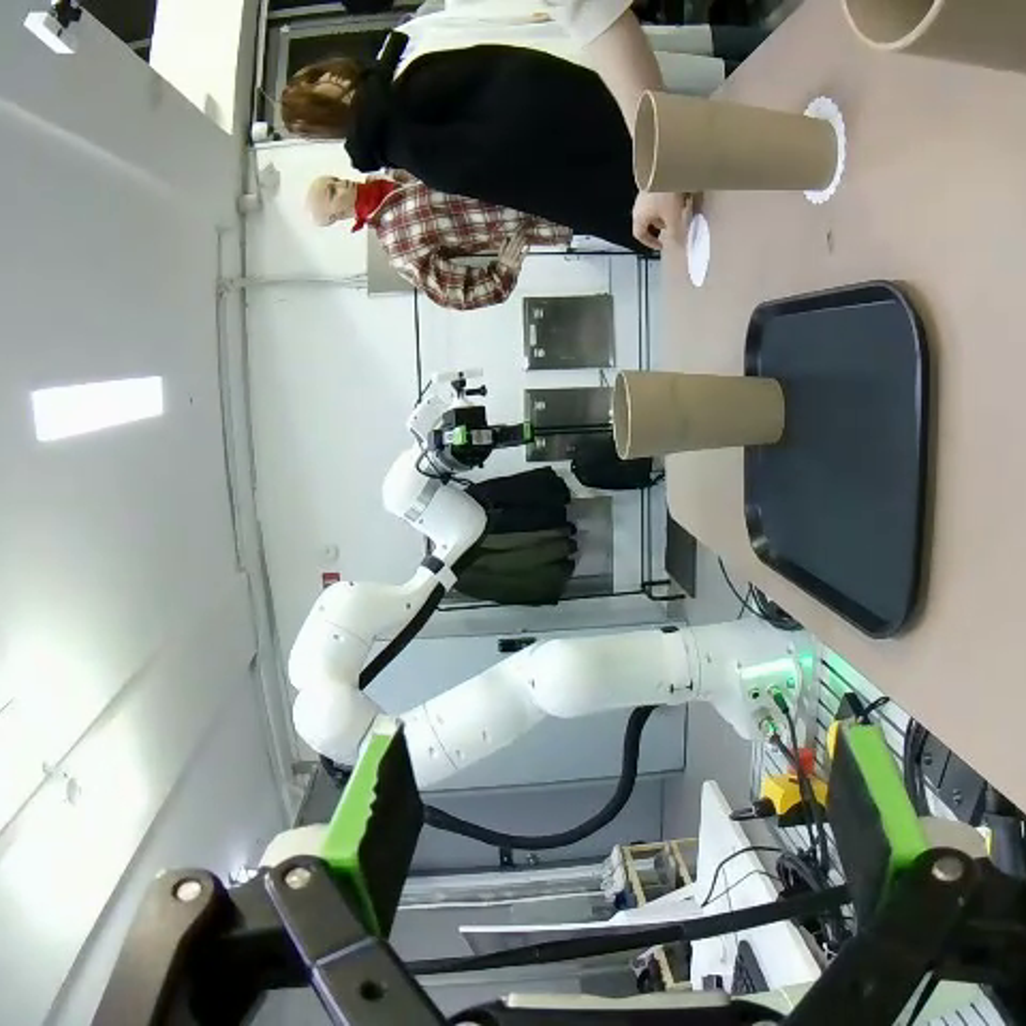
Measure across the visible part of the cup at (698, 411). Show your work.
True size ≈ 6.9 cm
Opposite edges: (698, 375), (698, 449)
Size in pixels = 449 - 375 = 74 px
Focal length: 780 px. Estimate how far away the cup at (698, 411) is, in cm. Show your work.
Depth = focal length * true size / size in pixels = 780 * 6.9 / 74 = 72.7 cm
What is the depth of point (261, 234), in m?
4.13
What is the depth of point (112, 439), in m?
2.72
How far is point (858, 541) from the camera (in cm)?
60.6
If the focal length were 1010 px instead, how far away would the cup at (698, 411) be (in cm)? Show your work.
Depth = focal length * true size / size in pixels = 1010 * 6.9 / 74 = 94.2 cm
